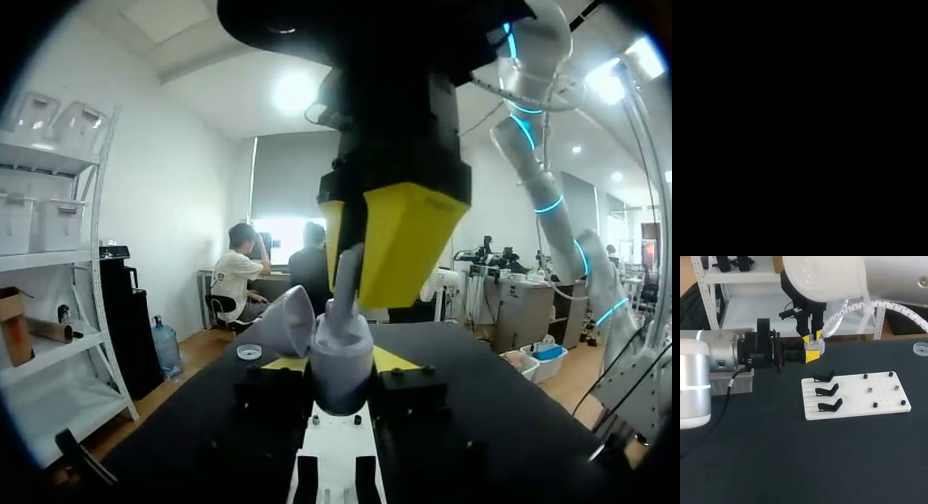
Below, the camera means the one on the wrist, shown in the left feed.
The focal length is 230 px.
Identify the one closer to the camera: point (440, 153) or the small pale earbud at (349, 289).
point (440, 153)

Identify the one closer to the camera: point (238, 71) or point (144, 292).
point (144, 292)

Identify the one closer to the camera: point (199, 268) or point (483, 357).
point (483, 357)

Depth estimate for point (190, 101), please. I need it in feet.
5.7 ft

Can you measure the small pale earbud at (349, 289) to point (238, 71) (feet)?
7.5 ft

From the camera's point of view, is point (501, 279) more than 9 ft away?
nope

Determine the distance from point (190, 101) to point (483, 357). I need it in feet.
9.6 ft

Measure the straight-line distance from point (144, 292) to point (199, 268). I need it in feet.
4.0 ft

